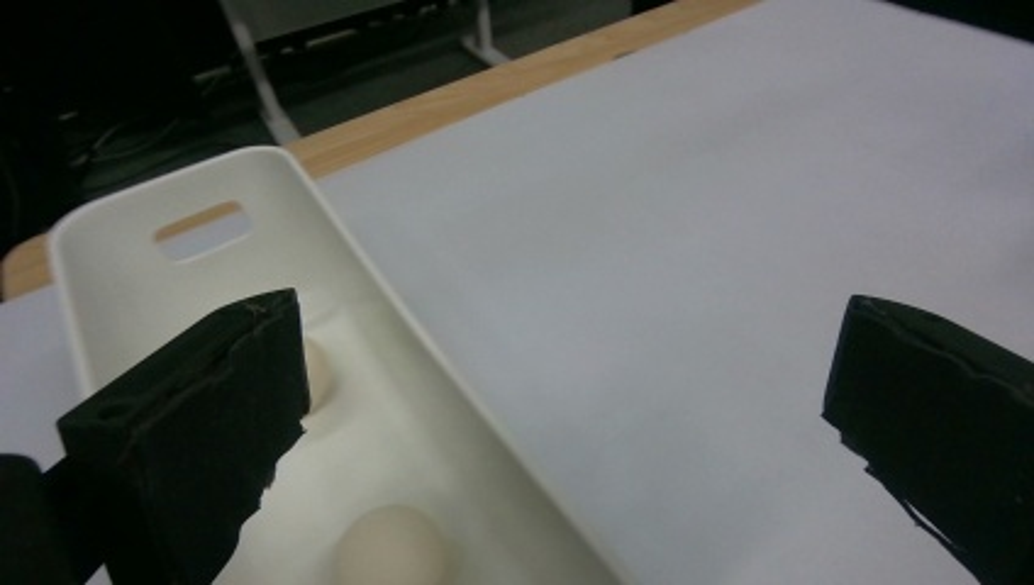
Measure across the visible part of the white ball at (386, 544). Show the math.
Real size ≈ 4.1 cm
Edges: (340, 544), (445, 544)
Size in the image = 445 - 340 = 105 px
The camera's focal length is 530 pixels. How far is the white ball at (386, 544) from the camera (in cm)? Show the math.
Depth = focal length × real size / size in the image = 530 × 4.1 / 105 = 20.7 cm
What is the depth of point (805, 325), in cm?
28.0
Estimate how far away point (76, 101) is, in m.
1.601
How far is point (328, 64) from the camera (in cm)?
191.9
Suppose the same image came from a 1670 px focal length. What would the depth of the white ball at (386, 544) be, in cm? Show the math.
Depth = focal length × real size / size in the image = 1670 × 4.1 / 105 = 65.2 cm
